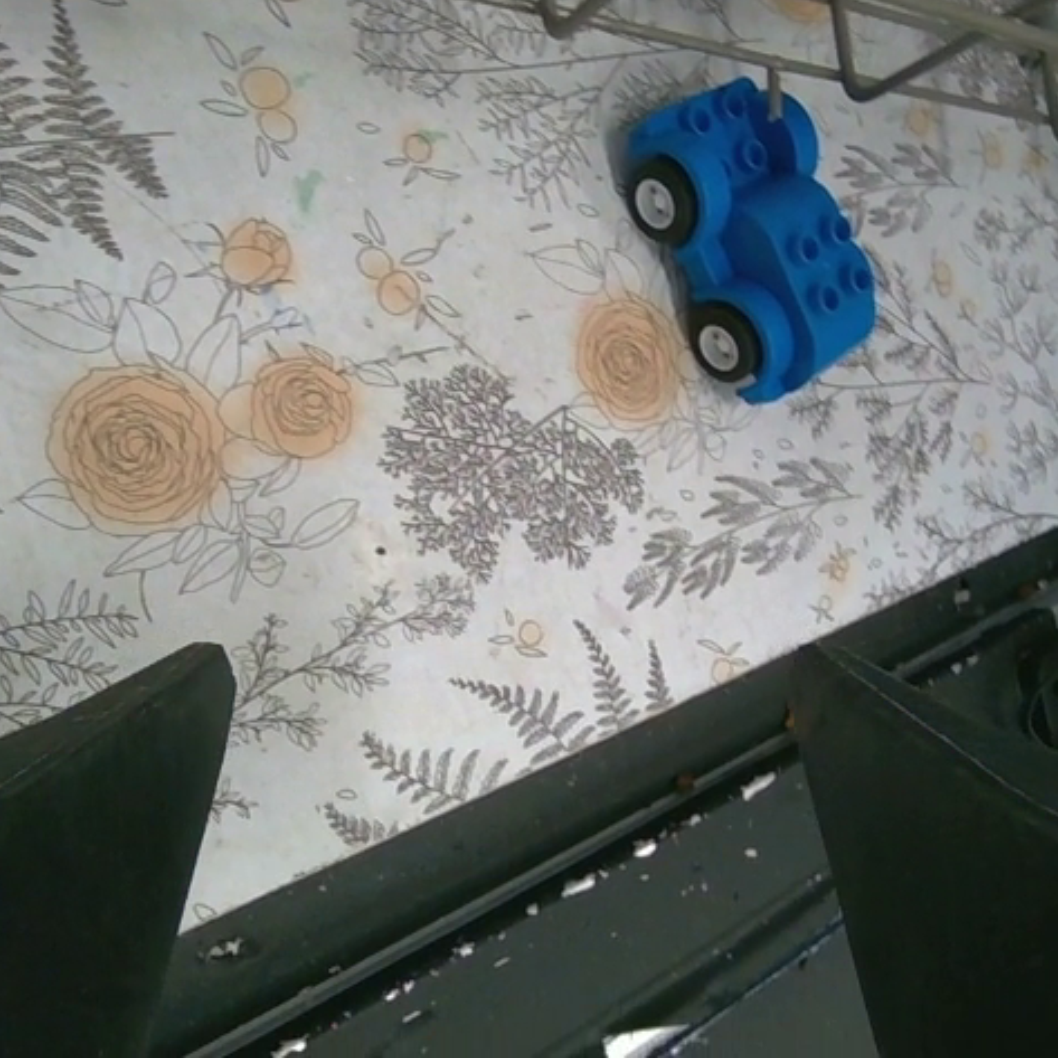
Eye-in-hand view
From this photo, how wide is the blue toy car located at (725, 197)? (in inches) Digits only.
Answer: 2.0
Please estimate the real-world length of the blue toy car located at (725, 197), taking its longest visible dimension. (in inches) Digits only.
Answer: 3.6
Find the depth of the blue toy car located at (725, 197). (in inches) Digits only.
Answer: 11.2
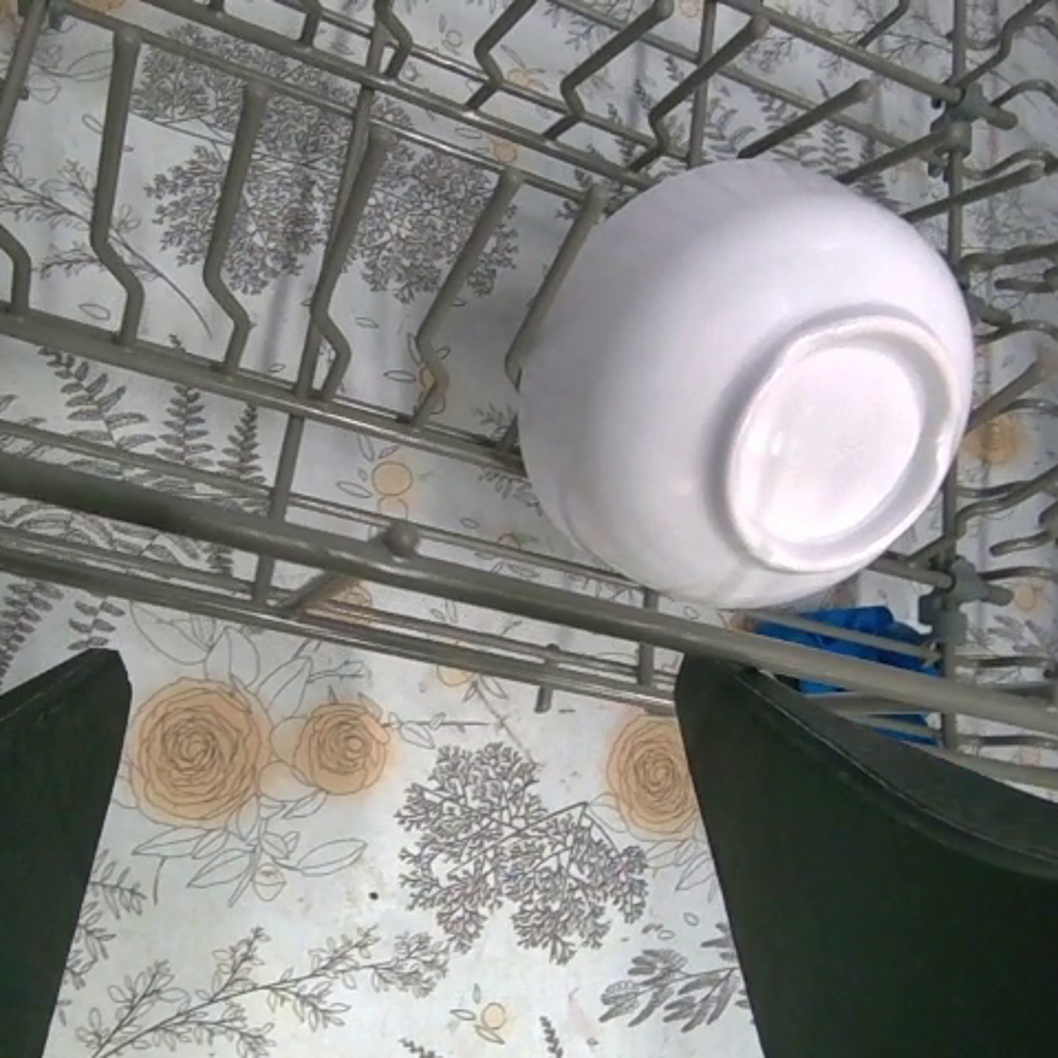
From this photo, how wide is the glossy white bowl located at (750, 362)? (in inches) Digits only.
Answer: 3.8
Find the depth of the glossy white bowl located at (750, 362). (in inches) Digits only.
Answer: 7.4
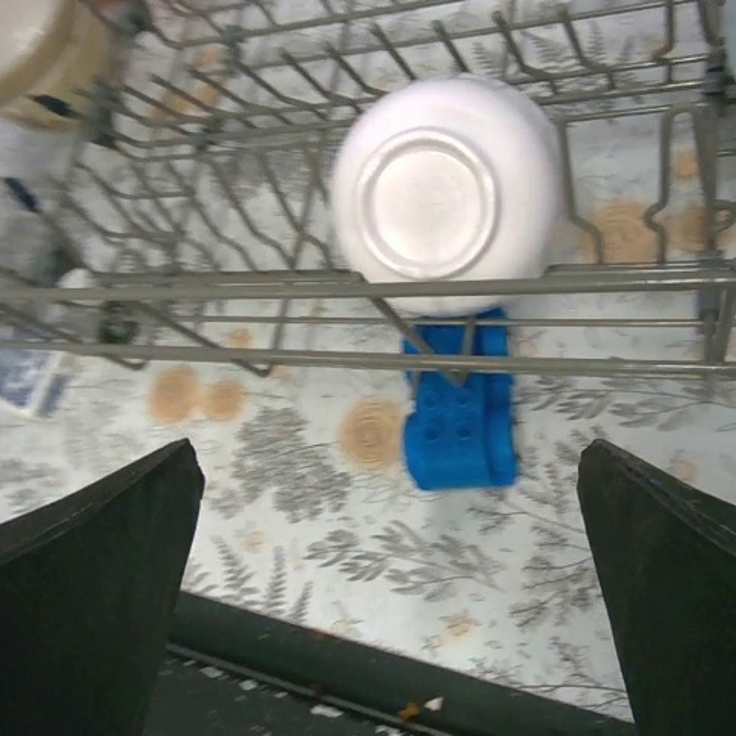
From this photo, how wide is the bowl located at (445, 177)? (in inches) Digits only.
Answer: 3.7
Find the depth of the bowl located at (445, 177). (in inches) Digits only.
Answer: 10.5
